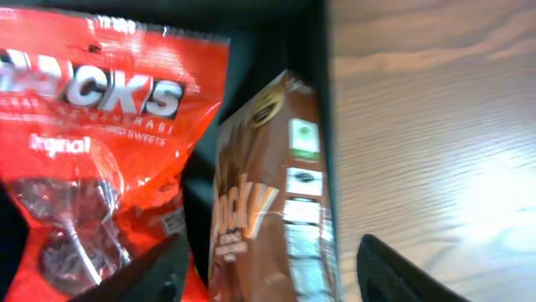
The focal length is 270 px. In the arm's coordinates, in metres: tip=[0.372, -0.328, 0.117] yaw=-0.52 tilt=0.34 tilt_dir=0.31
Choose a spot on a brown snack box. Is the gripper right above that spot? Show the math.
Brown snack box: pixel (272, 243)
Where the gripper would land: (252, 212)
Offset right in the image ≈ 0.007 m
Offset up in the image ≈ -0.011 m
Image right, in the arm's axes = (cos(yaw), sin(yaw)) = (cos(-0.52), sin(-0.52)) = (0.868, -0.497)
Image up, in the arm's axes = (-sin(yaw), cos(yaw)) = (0.497, 0.868)
Move = offset right × image right + offset up × image up = 0.007 × (0.868, -0.497) + (-0.011) × (0.497, 0.868) = (0.001, -0.013) m
Goal = tip + move = (0.372, -0.328) + (0.001, -0.013) = (0.373, -0.341) m
Length of the move = √(0.001² + (-0.013)²) = 0.013 m
Lined up (within 0.02 m)? 0.013 < 0.02, so yes
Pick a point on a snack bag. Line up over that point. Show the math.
Snack bag: pixel (112, 83)
Where the gripper would land: (252, 212)
Offset right in the image ≈ -0.060 m
Offset up in the image ≈ 0.057 m
Image right, in the arm's axes = (cos(yaw), sin(yaw)) = (cos(-0.52), sin(-0.52)) = (0.868, -0.497)
Image up, in the arm's axes = (-sin(yaw), cos(yaw)) = (0.497, 0.868)
Move = offset right × image right + offset up × image up = -0.060 × (0.868, -0.497) + 0.057 × (0.497, 0.868) = (-0.024, 0.079) m
Goal = tip + move = (0.372, -0.328) + (-0.024, 0.079) = (0.348, -0.249) m
Length of the move = √((-0.024)² + 0.079²) = 0.083 m
Lined up before the move (within 0.02 m)? 0.083 ≥ 0.02, so no
